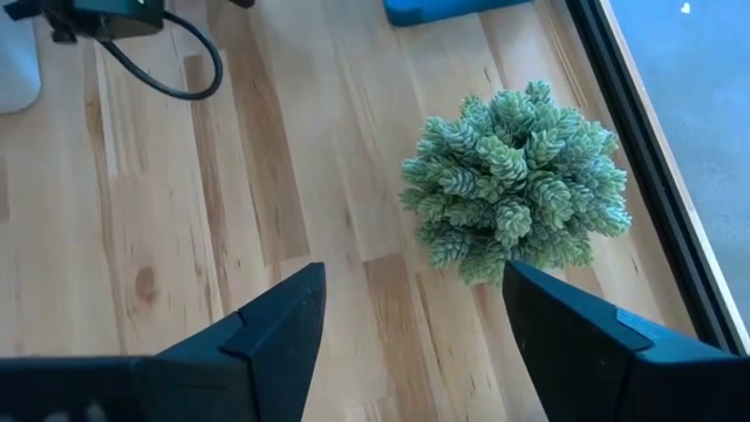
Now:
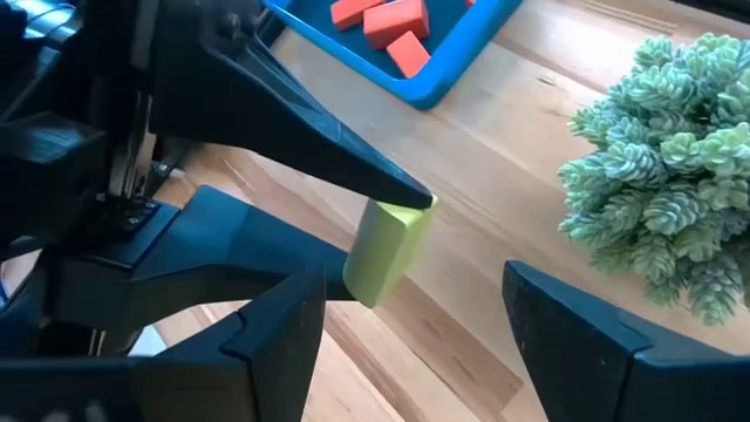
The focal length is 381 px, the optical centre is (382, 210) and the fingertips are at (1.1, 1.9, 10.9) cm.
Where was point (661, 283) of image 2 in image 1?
[428, 229]
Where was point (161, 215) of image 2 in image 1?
out of view
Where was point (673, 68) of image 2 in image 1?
[531, 103]
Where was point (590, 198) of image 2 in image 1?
[430, 151]
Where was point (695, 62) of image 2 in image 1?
[544, 109]
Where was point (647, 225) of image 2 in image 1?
[440, 181]
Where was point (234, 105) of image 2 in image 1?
out of view
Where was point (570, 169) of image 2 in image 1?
[431, 121]
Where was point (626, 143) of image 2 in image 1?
[469, 123]
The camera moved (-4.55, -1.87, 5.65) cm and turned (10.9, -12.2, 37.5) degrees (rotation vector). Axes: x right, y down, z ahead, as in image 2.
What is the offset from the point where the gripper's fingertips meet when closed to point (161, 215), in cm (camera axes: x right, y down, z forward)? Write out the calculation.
In image 1: out of view, so can't triangulate
Estimated depth ≈ 12.0 cm
Right of the camera = (x - centre x) × depth / focal length = (161 - 382) × 12.0 / 381 = -7.0 cm
Down from the camera = (y - centre y) × depth / focal length = (215 - 210) × 12.0 / 381 = 0.2 cm
From the fingertips = (right, down, depth) - fingertips = (-7.0, 0.2, 12.0) - (1.1, 1.9, 10.9) = (-8.1, -1.7, 1.1) cm
Between the fingers? no
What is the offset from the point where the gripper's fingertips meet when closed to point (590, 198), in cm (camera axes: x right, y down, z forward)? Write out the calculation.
In image 1: (430, 151)
Lens distortion: small
Corrected for the turn = (430, 151) rotated by (-10.9, 12.2, -37.5) degrees = (484, 175)
Disparity in x = 484 - 590 = -106 px
Pixels from centre = 484 - 382 = 102 px
Depth = (focal length × move right - pixels from centre × move ahead) / disparity = (381 × (-4.55) - 102 × 5.65) / (-106) = (-1733.55 - 576.3) / (-106) = -2309.85 / (-106) = 21.8 cm
Right of the camera = (x - centre x) × depth / focal length = (590 - 382) × 21.8 / 381 = 11.9 cm
Down from the camera = (y - centre y) × depth / focal length = (198 - 210) × 21.8 / 381 = -0.7 cm
From the fingertips = (right, down, depth) - fingertips = (11.9, -0.7, 21.8) - (1.1, 1.9, 10.9) = (10.8, -2.6, 10.9) cm
Between the fingers? no
